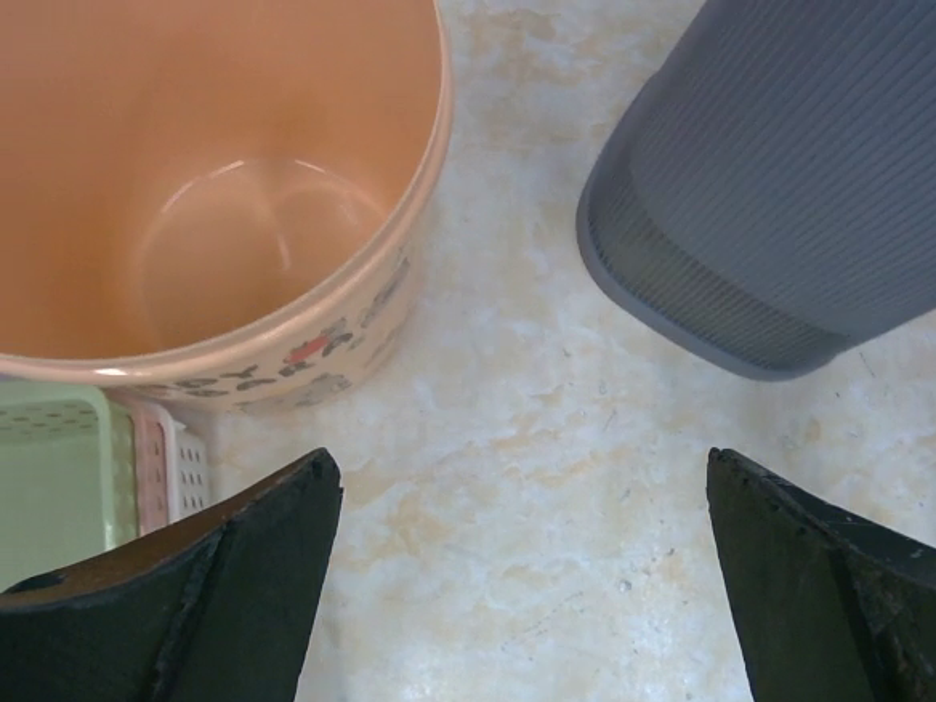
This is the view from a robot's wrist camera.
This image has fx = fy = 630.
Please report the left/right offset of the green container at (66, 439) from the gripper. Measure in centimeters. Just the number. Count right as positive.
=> -26.3
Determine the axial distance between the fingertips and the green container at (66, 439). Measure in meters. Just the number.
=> 0.121
